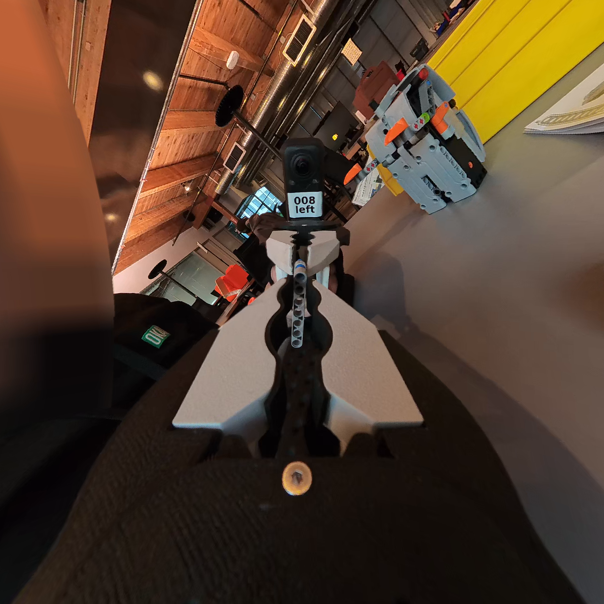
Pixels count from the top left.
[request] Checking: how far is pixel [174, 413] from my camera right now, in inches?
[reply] 2.6in
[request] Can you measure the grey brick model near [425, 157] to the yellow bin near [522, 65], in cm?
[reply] 13.8cm
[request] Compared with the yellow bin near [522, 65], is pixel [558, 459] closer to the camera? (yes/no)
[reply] Yes
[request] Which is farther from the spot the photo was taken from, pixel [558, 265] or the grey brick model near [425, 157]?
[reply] The grey brick model near [425, 157]
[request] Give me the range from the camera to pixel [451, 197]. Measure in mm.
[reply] 260mm
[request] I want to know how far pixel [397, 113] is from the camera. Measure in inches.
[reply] 8.9in
